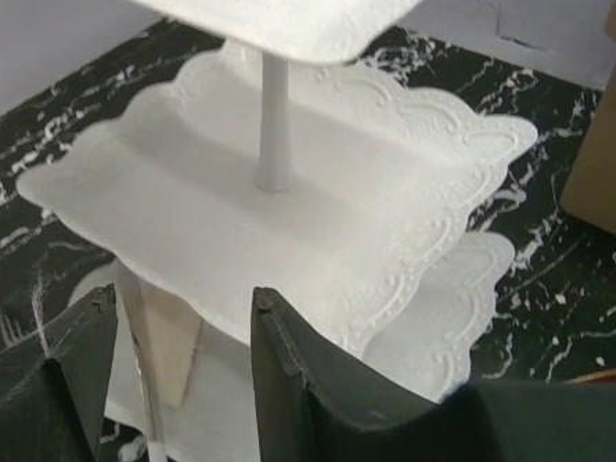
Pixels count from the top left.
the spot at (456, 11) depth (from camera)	0.669 metres
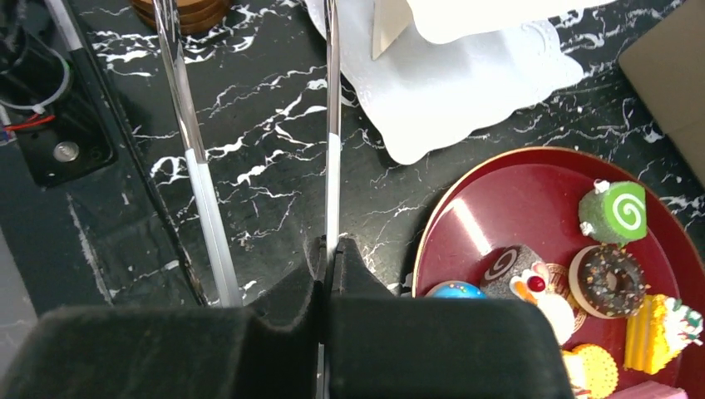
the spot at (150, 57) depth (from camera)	0.361 metres
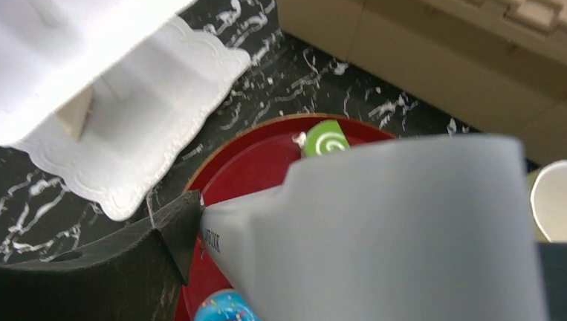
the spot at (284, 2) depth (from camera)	0.380 metres
